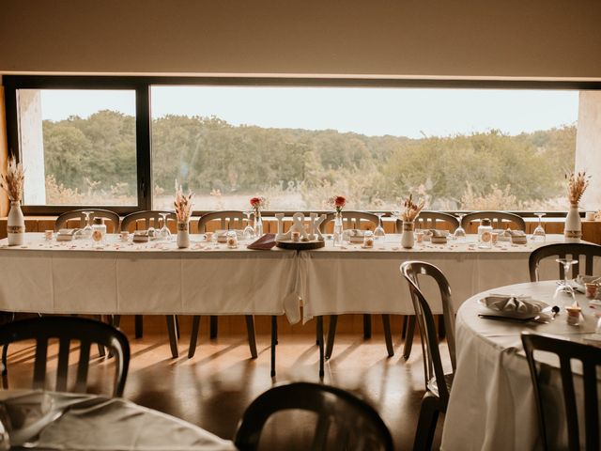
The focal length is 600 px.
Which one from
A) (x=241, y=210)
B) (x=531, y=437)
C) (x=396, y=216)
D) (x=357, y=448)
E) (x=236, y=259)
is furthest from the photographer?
(x=241, y=210)

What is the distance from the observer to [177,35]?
5.35 metres

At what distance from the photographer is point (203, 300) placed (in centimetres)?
386

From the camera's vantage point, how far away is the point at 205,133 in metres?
5.76

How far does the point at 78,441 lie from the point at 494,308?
164 cm

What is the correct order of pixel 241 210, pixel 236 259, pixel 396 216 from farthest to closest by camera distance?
pixel 241 210 > pixel 396 216 > pixel 236 259

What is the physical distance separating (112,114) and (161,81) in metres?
0.57

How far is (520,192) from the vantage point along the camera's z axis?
19.1 feet

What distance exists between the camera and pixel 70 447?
4.46 ft

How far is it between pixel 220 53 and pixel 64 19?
1419 mm

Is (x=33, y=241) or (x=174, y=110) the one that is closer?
(x=33, y=241)

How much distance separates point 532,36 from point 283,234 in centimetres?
313

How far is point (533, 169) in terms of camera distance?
19.0 feet

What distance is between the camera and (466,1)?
17.5 ft

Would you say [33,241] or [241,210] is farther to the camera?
[241,210]

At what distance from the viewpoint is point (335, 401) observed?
1.31m

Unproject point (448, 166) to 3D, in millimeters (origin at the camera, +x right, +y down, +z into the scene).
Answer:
(1435, -569, 5805)

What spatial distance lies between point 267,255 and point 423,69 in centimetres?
260

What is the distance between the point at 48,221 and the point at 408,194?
11.0 ft

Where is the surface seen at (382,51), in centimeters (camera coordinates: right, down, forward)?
(74, -157, 539)

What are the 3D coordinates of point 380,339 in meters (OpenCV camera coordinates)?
(0.64, 0.91, 4.78)

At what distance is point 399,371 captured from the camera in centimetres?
401
